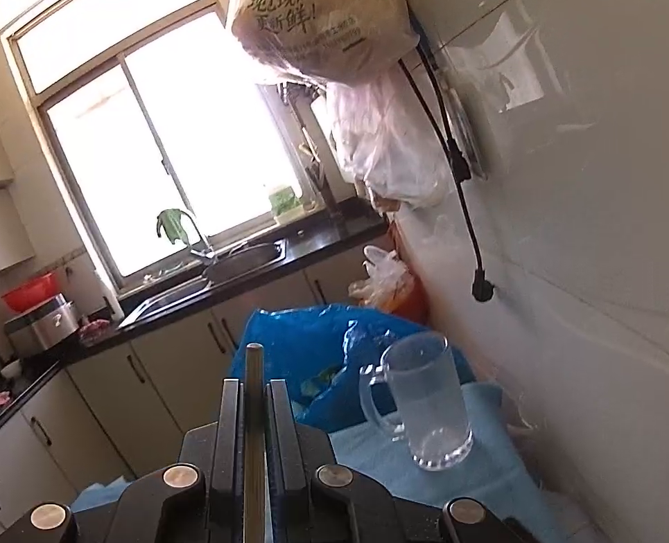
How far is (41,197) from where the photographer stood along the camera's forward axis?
1.84 m

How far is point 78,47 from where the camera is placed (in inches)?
70.23

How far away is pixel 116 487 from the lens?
619 millimetres

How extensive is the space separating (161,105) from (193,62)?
0.28 m

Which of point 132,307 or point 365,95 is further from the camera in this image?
point 132,307

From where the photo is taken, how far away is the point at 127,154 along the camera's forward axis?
195.7 cm

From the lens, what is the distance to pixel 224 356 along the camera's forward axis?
1.56m

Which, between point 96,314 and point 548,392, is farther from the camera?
point 96,314

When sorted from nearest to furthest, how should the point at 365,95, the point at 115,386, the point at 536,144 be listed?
the point at 536,144
the point at 365,95
the point at 115,386

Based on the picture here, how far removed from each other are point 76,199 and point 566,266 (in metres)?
2.27

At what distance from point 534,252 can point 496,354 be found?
357 mm

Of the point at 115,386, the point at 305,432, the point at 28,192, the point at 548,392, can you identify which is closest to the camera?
the point at 305,432

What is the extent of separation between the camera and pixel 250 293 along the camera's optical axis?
1.51 m

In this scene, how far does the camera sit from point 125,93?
187.9 cm

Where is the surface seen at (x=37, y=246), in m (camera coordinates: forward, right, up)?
(1.892, -1.584, 0.149)

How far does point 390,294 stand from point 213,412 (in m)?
0.89

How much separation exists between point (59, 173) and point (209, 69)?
0.98m

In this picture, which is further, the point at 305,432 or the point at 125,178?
the point at 125,178

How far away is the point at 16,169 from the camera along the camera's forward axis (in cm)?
178.3

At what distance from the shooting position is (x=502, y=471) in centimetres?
42.1

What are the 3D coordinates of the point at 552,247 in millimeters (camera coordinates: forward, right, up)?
(438, 250, 28)

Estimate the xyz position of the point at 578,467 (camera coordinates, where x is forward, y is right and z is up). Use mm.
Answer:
(498, 370, -271)

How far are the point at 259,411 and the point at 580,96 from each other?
1.089 feet
